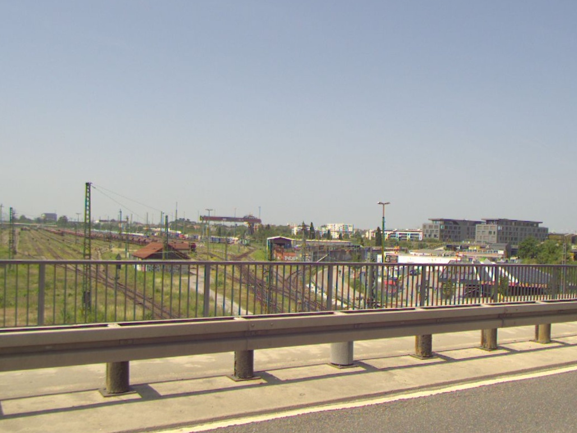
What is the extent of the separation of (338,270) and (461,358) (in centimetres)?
310

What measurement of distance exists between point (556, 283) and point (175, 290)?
68.8 metres

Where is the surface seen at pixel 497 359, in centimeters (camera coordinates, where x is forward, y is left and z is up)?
(707, -271, -179)

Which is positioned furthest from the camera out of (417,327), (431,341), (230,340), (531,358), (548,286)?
(548,286)

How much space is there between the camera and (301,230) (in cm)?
7098

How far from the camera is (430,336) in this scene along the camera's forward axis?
8.25 m

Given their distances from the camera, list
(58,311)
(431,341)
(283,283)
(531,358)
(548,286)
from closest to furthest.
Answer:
(531,358) < (431,341) < (283,283) < (548,286) < (58,311)

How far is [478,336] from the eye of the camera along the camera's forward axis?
7912 mm

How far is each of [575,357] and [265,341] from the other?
15.6 feet

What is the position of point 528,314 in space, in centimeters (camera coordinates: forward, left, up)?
(795, -349, -137)

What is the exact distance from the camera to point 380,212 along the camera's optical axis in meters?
44.9

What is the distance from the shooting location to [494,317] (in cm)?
755

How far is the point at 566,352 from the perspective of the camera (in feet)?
25.4

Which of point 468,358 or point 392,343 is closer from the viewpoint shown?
point 468,358

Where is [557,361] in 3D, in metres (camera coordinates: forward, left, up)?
(7.38, -3.65, -1.88)

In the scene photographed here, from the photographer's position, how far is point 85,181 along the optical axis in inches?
2314

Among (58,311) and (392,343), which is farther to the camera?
(58,311)

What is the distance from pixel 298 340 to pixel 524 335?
4.69 m

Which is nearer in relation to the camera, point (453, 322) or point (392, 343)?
point (453, 322)

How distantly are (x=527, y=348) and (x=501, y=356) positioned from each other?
2.47 feet

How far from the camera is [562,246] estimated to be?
122ft

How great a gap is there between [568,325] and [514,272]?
9.43ft

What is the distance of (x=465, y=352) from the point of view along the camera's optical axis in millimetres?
7373
